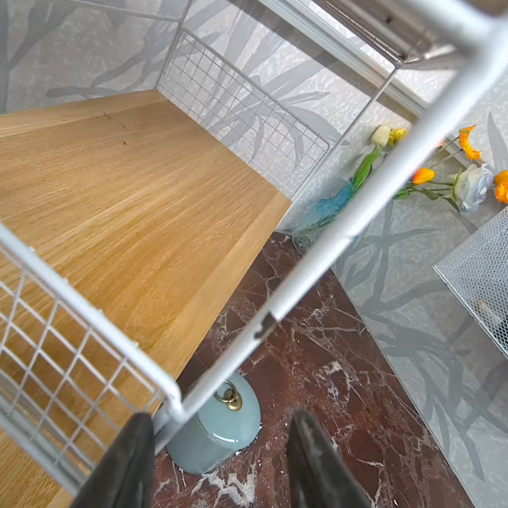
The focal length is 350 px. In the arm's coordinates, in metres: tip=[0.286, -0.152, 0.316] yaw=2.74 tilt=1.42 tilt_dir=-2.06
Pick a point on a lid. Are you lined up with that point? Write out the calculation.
Lid: pixel (229, 417)
Spot straight below the gripper: (134, 505)
Error right in the picture ≈ 0.133 m
Error up in the picture ≈ 0.128 m
Picture right, in the arm's axes = (cos(yaw), sin(yaw)) = (cos(2.74), sin(2.74)) = (-0.920, 0.391)
Picture up, in the arm's axes = (-sin(yaw), cos(yaw)) = (-0.391, -0.920)
Move = error right × picture right + error up × picture up = 0.133 × (-0.920, 0.391) + 0.128 × (-0.391, -0.920) = (-0.172, -0.066) m
Target = tip + move = (0.286, -0.152) + (-0.172, -0.066) = (0.114, -0.218) m
Distance to move = √((-0.172)² + (-0.066)²) = 0.184 m
Lined up (within 0.02 m)? 0.184 ≥ 0.02, so no
